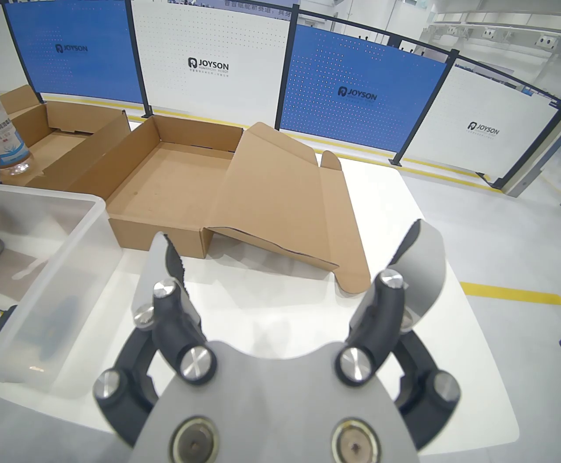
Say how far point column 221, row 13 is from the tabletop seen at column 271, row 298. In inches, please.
That's roughly 96.0in.
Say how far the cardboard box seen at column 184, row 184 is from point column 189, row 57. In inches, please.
That's roughly 89.7in.
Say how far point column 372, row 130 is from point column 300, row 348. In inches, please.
That's roughly 101.3in.
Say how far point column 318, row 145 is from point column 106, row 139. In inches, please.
That's roughly 88.3in.
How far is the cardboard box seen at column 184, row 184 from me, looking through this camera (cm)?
Roughly 41.9cm.
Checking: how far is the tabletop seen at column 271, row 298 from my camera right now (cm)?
It's roughly 29.1cm from the lens.
